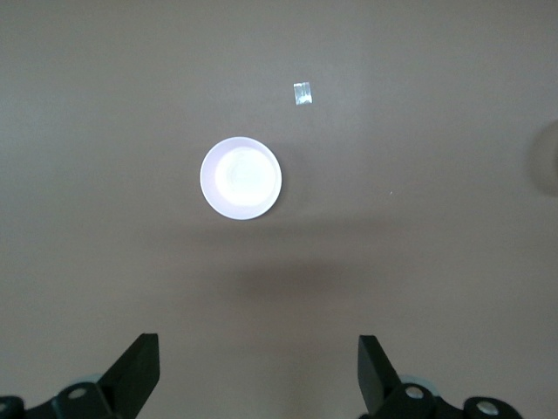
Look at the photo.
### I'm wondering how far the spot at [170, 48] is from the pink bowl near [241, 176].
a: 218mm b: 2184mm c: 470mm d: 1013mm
a

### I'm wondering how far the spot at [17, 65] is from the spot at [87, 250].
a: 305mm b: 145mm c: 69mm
a

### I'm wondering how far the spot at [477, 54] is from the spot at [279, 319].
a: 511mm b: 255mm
a

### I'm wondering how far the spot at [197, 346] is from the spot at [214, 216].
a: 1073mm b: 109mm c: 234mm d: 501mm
c

